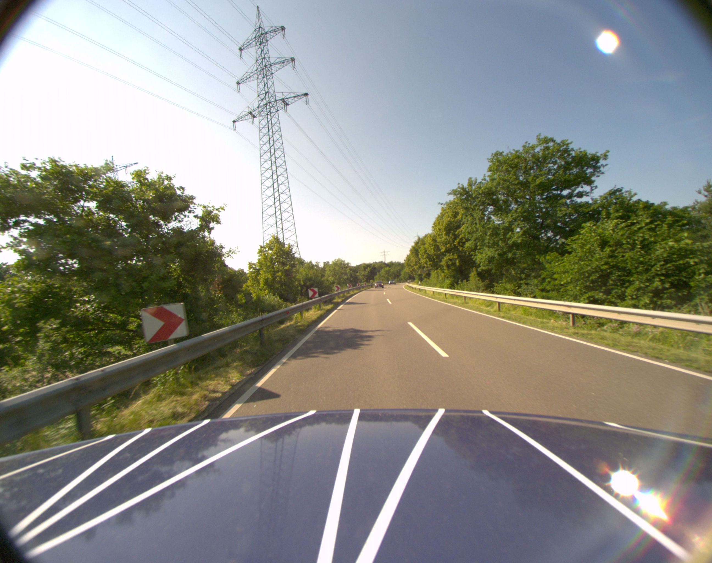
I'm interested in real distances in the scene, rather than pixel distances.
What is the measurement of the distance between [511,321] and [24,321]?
1290 centimetres

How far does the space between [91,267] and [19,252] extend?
1443 mm

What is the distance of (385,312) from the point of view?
505 inches

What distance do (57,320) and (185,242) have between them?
3098mm

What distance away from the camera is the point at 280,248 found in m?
18.6

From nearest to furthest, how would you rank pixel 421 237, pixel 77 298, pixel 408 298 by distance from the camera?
pixel 77 298 → pixel 408 298 → pixel 421 237

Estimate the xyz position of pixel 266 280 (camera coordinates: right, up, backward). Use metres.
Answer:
(-6.48, 0.26, -17.82)

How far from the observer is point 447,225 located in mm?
23558

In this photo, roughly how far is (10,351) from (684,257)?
18.2m

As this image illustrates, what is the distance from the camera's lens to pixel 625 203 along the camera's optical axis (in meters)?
12.3

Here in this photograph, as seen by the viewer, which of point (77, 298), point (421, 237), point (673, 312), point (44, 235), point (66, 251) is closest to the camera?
point (66, 251)

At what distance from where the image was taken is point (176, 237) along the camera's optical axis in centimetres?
743

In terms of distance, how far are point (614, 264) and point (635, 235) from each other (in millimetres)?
1645

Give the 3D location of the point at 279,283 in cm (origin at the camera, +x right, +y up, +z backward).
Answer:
(-584, 11, -1869)

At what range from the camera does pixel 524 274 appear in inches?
563

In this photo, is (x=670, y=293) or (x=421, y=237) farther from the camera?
(x=421, y=237)

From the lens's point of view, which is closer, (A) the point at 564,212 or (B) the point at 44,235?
(B) the point at 44,235

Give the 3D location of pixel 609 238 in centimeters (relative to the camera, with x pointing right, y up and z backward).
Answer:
(955, 174, -945)

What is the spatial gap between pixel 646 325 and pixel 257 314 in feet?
43.2

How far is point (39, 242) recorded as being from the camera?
221 inches

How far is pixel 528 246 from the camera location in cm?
1343

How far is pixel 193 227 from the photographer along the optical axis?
8668mm

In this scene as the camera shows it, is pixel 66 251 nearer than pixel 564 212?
Yes
